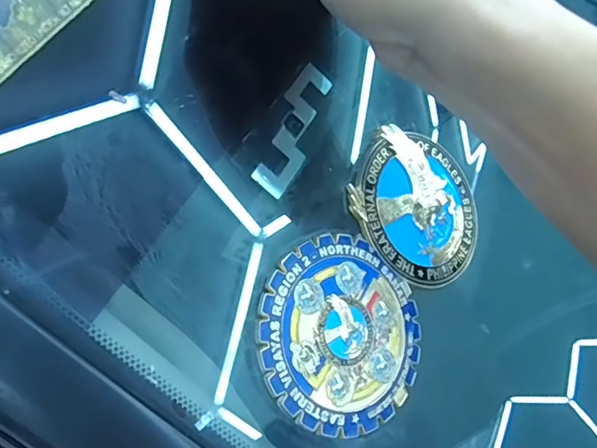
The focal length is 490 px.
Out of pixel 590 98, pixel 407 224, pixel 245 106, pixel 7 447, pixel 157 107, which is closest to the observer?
pixel 7 447

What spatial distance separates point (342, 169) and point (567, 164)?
0.083 metres

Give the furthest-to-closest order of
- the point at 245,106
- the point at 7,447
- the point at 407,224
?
the point at 407,224 > the point at 245,106 > the point at 7,447

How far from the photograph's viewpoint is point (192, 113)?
0.180 meters

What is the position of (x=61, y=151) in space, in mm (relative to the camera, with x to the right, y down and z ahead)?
(-73, -22, 153)

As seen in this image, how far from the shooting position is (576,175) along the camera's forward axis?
16.4 cm

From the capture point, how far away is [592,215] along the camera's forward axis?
17.0 centimetres

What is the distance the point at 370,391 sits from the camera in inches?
7.44

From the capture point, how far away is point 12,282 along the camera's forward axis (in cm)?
14.1

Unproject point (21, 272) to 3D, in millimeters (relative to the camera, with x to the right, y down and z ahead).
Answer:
(-79, 14, 142)

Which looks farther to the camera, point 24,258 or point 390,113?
point 390,113

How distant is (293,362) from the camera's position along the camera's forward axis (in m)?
0.175

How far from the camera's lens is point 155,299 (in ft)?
0.520

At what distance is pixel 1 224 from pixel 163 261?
0.047m

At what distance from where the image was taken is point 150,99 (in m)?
0.171

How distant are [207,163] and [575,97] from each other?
120mm

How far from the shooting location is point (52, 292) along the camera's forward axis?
14.5cm

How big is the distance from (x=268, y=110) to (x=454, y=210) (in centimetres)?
10.1

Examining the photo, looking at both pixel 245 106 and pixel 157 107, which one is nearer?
pixel 157 107

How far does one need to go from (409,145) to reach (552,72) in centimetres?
8.7

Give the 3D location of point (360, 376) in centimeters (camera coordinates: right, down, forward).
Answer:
(2.4, 5.8, 18.8)

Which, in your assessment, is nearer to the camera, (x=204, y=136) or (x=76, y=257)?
(x=76, y=257)

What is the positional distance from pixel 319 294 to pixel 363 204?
0.044 meters
